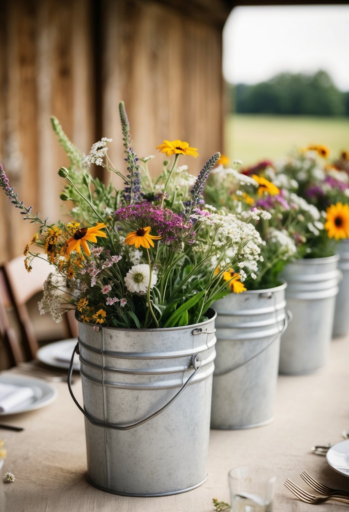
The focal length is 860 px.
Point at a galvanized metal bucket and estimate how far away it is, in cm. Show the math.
Pixel: (147, 406)
Endpoints: (144, 495), (150, 329)
Size in the image = sqrt((150 - 144)^2 + (495 - 329)^2) = 166 px
Real size ≈ 23.8 cm
Distance from the camera = focal length * real size / size in the image = 860 * 23.8 / 166 = 123.3 cm
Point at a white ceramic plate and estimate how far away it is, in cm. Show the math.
Pixel: (59, 353)
Endpoints: (36, 353), (76, 354)
Size in the image = sqrt((76 - 36)^2 + (354 - 353)^2) = 40 px
Real size ≈ 8.4 cm
Distance from the camera = focal length * real size / size in the image = 860 * 8.4 / 40 = 180.6 cm
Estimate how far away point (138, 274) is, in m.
1.190
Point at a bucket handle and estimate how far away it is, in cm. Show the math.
Pixel: (129, 427)
Endpoints: (75, 404), (195, 374)
Size in the image = sqrt((195 - 75)^2 + (404 - 374)^2) = 124 px
Real size ≈ 17.5 cm
Distance from the camera = focal length * real size / size in the image = 860 * 17.5 / 124 = 121.4 cm
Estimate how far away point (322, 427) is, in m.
1.477
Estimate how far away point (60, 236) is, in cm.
122.6
